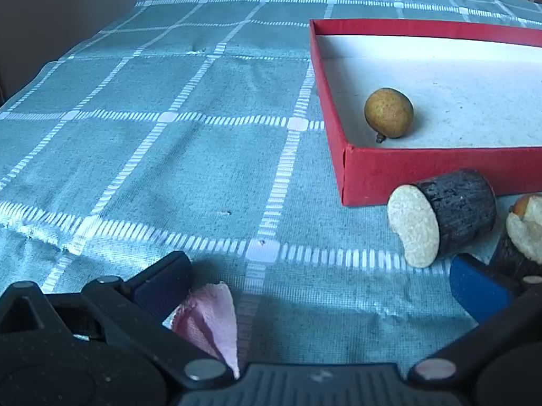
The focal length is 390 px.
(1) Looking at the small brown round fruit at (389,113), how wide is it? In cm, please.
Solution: 2.6 centimeters
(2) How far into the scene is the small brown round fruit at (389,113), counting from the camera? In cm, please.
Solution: 20.8 centimeters
